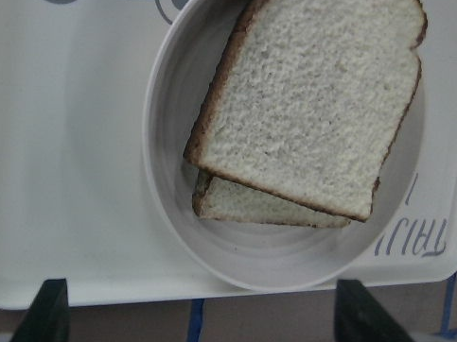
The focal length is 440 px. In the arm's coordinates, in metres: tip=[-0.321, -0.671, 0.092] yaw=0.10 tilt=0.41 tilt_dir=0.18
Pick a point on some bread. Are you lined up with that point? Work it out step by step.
Bread: at (311, 91)
Where the gripper would land: (122, 225)
Gap right in the image: about 0.088 m
Gap up in the image: about 0.072 m
Image right, in the arm's axes = (cos(yaw), sin(yaw)) = (cos(0.10), sin(0.10)) = (0.995, 0.100)
Image up, in the arm's axes = (-sin(yaw), cos(yaw)) = (-0.100, 0.995)
Move = gap right * image right + gap up * image up = 0.088 * (0.995, 0.100) + 0.072 * (-0.100, 0.995) = (0.080, 0.080) m
Goal = tip + move = (-0.321, -0.671) + (0.080, 0.080) = (-0.241, -0.591) m
Distance to move = sqrt(0.080^2 + 0.080^2) = 0.113 m
Lined up (within 0.02 m)? 0.113 >= 0.02, so no
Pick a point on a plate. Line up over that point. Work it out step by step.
Plate: at (261, 258)
Where the gripper would land: (122, 225)
Gap right in the image: about 0.091 m
Gap up in the image: about -0.033 m
Image right, in the arm's axes = (cos(yaw), sin(yaw)) = (cos(0.10), sin(0.10)) = (0.995, 0.100)
Image up, in the arm's axes = (-sin(yaw), cos(yaw)) = (-0.100, 0.995)
Move = gap right * image right + gap up * image up = 0.091 * (0.995, 0.100) + (-0.033) * (-0.100, 0.995) = (0.094, -0.024) m
Goal = tip + move = (-0.321, -0.671) + (0.094, -0.024) = (-0.227, -0.695) m
Distance to move = sqrt(0.094^2 + (-0.024)^2) = 0.097 m
Lined up before moving (within 0.02 m)? 0.097 >= 0.02, so no
